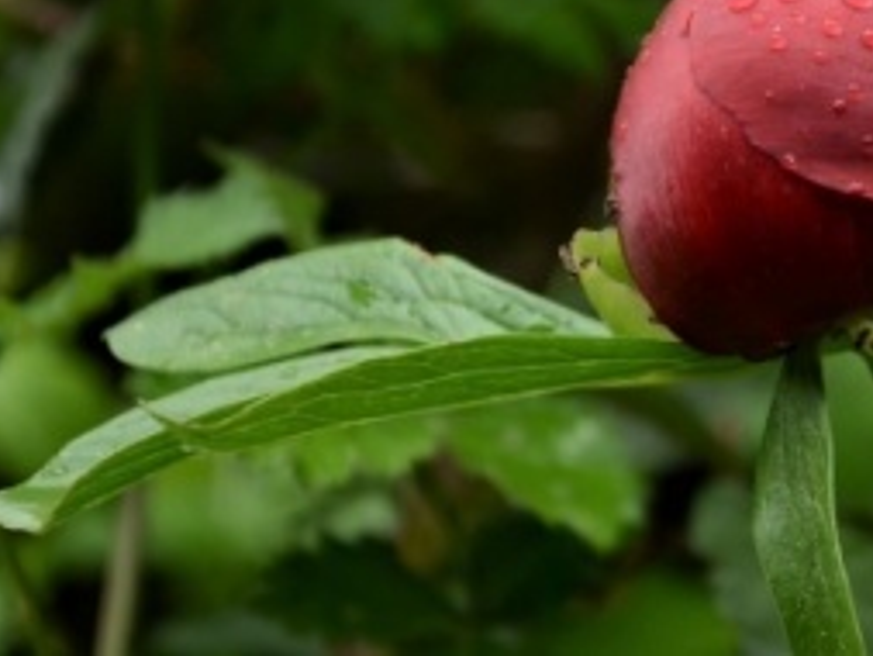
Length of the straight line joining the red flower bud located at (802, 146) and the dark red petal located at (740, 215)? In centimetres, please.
1.1 centimetres
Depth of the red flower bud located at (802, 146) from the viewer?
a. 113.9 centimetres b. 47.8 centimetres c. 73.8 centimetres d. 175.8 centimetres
b
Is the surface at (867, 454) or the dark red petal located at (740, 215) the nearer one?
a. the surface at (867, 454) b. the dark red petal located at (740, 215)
b
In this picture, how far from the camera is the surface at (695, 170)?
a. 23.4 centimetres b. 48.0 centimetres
b
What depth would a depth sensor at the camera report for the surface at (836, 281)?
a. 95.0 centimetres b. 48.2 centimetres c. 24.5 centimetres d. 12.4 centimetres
b
